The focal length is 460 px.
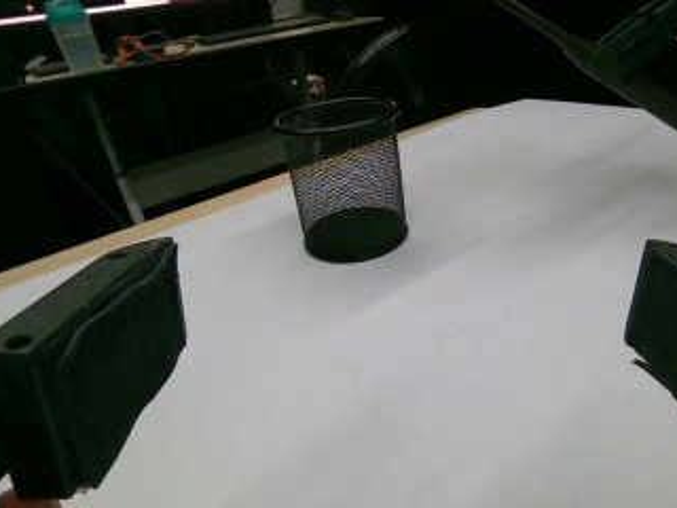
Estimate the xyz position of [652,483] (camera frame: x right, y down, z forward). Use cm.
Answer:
(11.8, 8.6, 16.2)

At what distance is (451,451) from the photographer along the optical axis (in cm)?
18.9

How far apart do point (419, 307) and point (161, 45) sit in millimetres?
1208

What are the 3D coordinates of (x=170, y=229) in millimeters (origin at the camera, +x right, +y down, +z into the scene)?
(-158, -23, 448)

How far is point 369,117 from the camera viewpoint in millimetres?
337

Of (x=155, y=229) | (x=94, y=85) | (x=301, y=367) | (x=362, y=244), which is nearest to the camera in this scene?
(x=301, y=367)

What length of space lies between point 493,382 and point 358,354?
7.3 cm

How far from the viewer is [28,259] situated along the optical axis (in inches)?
60.12

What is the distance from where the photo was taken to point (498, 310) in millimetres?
264

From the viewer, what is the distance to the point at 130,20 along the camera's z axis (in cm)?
164.1

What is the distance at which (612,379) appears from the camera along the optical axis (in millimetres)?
206

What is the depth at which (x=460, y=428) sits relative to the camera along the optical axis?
0.199m

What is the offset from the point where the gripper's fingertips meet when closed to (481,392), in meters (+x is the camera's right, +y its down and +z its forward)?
(0.050, 0.064, 0.104)

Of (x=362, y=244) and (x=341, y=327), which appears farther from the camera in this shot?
(x=362, y=244)

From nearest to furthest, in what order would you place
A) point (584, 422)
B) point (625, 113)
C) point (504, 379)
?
point (584, 422), point (504, 379), point (625, 113)

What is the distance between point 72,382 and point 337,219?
0.267 metres

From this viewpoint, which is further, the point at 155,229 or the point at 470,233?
the point at 155,229

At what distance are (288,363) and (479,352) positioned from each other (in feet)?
0.339

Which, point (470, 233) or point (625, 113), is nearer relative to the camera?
point (470, 233)

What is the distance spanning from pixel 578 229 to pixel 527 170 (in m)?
0.132

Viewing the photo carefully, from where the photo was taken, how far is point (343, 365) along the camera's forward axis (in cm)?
24.7

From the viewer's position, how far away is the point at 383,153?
0.311 meters

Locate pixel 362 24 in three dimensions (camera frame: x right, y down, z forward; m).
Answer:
(0.072, -0.658, 1.311)

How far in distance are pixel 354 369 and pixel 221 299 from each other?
12.6cm

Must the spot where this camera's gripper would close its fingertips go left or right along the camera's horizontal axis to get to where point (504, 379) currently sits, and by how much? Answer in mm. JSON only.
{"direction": "right", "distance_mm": 63}

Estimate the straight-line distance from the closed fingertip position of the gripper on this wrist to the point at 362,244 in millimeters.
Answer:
223

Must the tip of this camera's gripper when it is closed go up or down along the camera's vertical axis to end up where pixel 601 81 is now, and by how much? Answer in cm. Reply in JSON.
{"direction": "up", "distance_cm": 12.3}
